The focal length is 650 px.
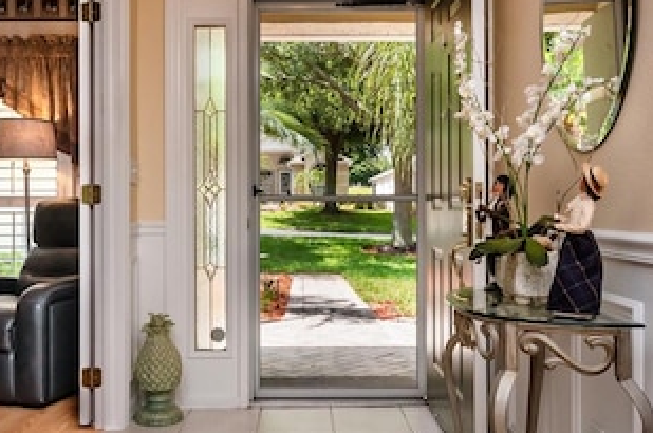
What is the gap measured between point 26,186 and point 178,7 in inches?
93.6

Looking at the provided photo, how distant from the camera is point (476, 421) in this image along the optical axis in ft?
7.89

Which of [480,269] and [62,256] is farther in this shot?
[62,256]

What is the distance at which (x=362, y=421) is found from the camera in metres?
3.14

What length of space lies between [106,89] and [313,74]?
1.78 m

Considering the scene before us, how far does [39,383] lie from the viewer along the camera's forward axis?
330cm

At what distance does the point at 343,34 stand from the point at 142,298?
2.08 metres

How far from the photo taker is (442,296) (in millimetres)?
2881

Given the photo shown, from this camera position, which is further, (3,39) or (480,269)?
(3,39)

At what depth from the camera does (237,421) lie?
123 inches

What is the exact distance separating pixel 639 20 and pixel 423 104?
6.57 ft

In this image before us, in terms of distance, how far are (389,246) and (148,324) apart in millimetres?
2525

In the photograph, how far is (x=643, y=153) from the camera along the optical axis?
1.50 meters

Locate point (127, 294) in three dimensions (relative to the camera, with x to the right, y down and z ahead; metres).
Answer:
(-0.93, 0.36, 3.05)

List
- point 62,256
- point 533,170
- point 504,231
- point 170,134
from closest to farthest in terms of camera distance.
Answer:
1. point 504,231
2. point 533,170
3. point 170,134
4. point 62,256

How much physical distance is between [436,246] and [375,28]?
166 cm

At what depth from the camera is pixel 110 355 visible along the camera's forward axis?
9.82ft

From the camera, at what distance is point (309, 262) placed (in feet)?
19.5

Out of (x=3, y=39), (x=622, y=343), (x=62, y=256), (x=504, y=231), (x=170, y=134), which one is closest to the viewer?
(x=622, y=343)

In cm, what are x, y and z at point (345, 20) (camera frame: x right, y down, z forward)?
(11, -118, 393)

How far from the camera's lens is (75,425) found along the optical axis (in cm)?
306

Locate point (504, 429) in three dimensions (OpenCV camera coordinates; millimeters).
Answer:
(402, 483, 1477)

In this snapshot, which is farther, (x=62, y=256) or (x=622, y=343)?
(x=62, y=256)
